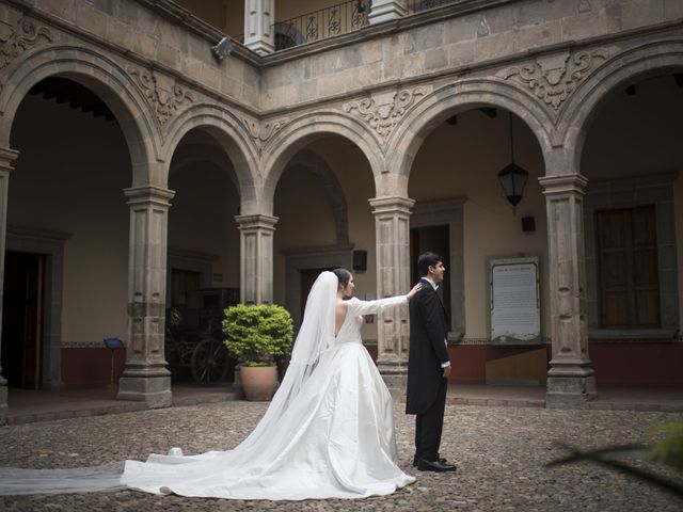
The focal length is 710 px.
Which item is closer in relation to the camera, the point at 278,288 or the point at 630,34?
the point at 630,34

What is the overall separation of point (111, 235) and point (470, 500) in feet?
31.7

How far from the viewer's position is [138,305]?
905 centimetres

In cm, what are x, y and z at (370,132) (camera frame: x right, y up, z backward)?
(42, 177, -1020)

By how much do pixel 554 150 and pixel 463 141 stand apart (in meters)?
3.63

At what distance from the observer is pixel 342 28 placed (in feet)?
44.5

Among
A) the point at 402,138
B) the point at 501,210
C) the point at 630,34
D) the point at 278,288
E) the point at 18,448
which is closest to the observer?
the point at 18,448

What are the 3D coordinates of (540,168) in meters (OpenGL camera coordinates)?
(3.22, 1.42, -11.48)

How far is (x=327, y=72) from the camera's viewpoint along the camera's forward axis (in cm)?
1067

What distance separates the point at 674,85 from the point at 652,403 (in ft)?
16.6

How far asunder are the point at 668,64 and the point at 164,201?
251 inches

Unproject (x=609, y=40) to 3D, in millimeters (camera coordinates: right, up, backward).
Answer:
(3196, 2574, -8445)

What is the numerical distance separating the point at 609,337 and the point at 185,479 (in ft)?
26.1

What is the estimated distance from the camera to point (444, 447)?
5715mm

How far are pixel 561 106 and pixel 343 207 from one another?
5521 millimetres

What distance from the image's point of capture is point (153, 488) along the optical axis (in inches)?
157

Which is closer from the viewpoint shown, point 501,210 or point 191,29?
point 191,29

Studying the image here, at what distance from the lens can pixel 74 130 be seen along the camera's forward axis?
11.6 metres

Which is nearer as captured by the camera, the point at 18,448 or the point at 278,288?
the point at 18,448

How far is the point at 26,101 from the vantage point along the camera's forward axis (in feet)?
35.2

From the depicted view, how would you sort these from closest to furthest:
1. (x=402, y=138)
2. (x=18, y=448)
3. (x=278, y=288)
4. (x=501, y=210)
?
(x=18, y=448)
(x=402, y=138)
(x=501, y=210)
(x=278, y=288)

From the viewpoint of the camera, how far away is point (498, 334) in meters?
11.4

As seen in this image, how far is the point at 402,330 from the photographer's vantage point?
9789mm
